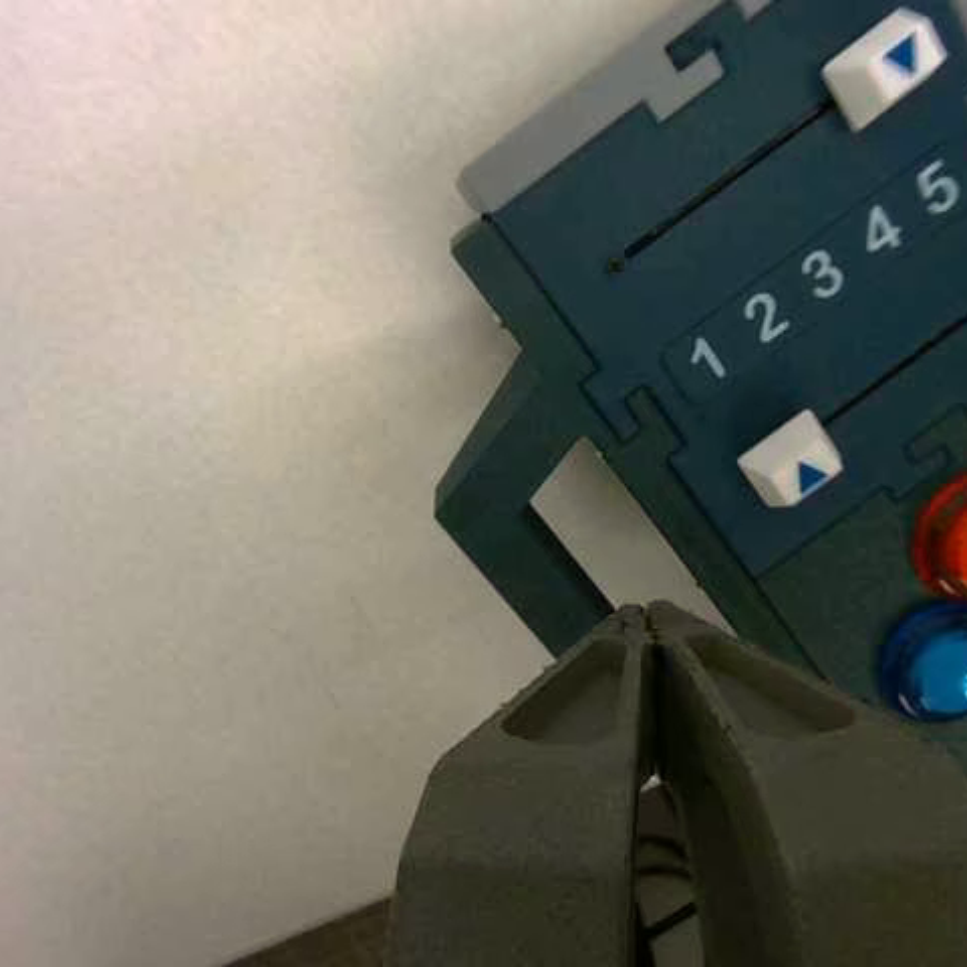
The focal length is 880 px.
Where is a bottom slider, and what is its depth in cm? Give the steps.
Pixel: (788, 460)
Opposite edges: (753, 491), (828, 436)
Size in the image = √((828 − 753)² + (491 − 436)²) = 93 px
Real size ≈ 2.0 cm
Distance from the camera = focal length × real size ÷ size in the image = 880 × 2.0 ÷ 93 = 18.9 cm
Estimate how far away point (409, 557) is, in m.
0.282
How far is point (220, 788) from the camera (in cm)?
29.7
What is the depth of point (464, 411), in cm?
27.1
